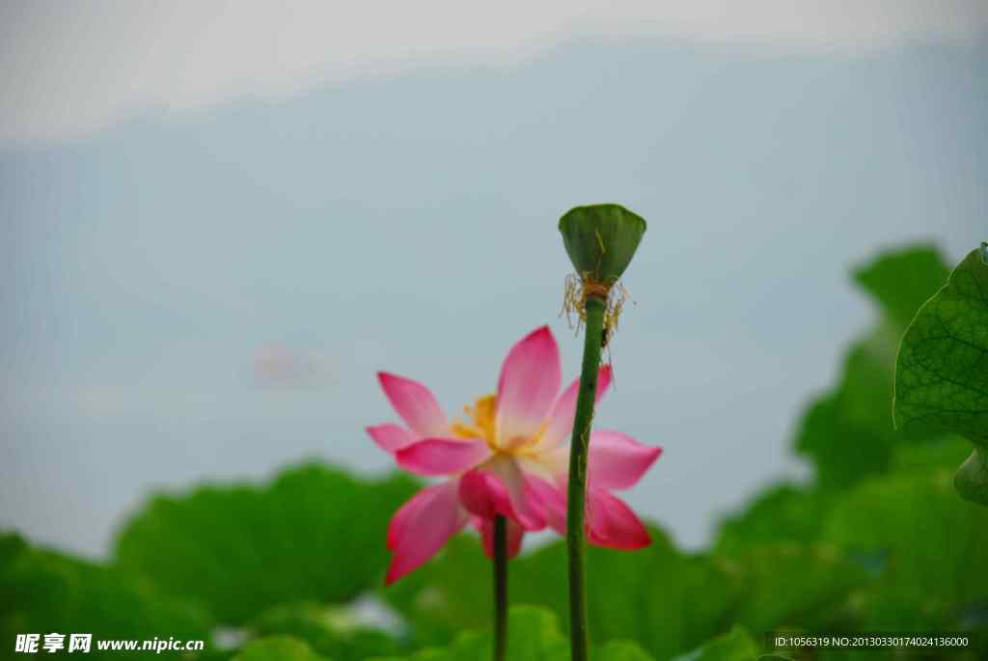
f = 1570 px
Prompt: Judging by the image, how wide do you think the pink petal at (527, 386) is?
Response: Around 4.5 centimetres across.

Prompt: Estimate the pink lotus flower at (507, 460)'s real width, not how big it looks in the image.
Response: My estimate is 20.4 centimetres.

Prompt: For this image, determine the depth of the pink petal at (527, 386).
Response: It's 123.7 centimetres away.

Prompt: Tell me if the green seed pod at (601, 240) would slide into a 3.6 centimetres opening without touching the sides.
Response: No

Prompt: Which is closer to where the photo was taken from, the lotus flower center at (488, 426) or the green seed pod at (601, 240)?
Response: Looks like the green seed pod.

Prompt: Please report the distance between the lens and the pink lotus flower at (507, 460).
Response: The depth is 123.5 centimetres.

